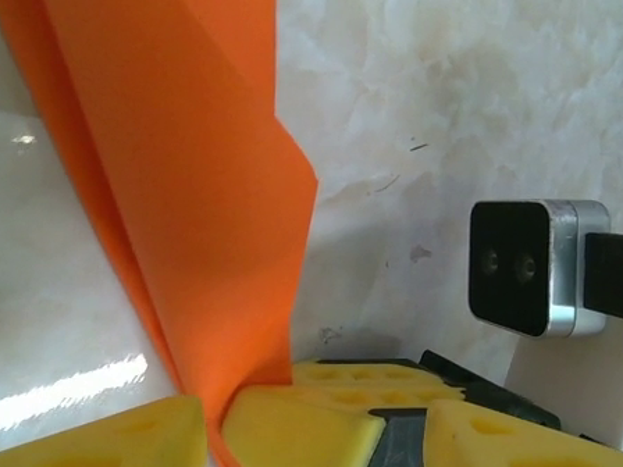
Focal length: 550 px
Looking through the camera, the paper seen at [168, 123] is about 12.0 centimetres away.
Looking through the camera, the surface at [512, 239] is about 16.3 centimetres away.
Looking through the camera, the surface at [338, 207] is about 17.4 centimetres away.
Looking through the camera, the surface at [445, 74] is about 20.2 centimetres away.
Looking through the camera, the surface at [460, 417] is about 8.1 centimetres away.
